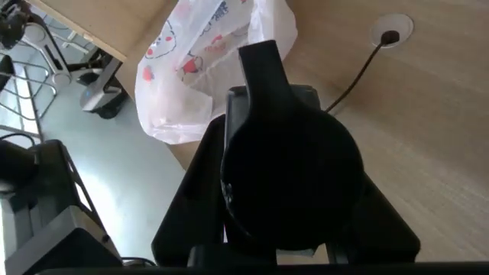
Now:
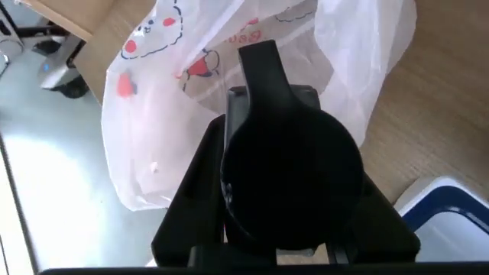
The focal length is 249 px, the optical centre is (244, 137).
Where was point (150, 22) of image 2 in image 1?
[159, 39]
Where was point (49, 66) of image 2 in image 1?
[89, 92]
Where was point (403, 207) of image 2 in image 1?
hidden
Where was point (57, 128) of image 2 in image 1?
[93, 145]
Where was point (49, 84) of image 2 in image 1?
[89, 107]
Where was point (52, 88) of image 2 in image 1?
[91, 111]
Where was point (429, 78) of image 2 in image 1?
[306, 57]
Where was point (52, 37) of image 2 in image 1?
[92, 70]
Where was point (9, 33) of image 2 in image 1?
[61, 68]
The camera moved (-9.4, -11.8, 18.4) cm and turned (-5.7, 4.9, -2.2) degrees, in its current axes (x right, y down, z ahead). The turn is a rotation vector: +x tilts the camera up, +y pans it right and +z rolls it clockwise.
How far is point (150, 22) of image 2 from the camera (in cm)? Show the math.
Match in image 1: (159, 39)
Lens distortion: small
Corrected for the turn = (159, 39) rotated by (5.7, -4.9, 2.2) degrees = (134, 1)
Shift in y = 1 - 22 = -21 px
Pixels from centre = 1 - 137 = -136 px
Depth = (focal length * move down - pixels from centre * move ahead) / shift = (249 * (-11.8) - (-136) * 18.4) / (-21) = (-2938.2 - (-2502.4)) / (-21) = -435.8 / (-21) = 20.8 cm
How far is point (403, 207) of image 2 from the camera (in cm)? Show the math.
Match in image 1: hidden, so can't triangulate
Depth ~ 17.0 cm
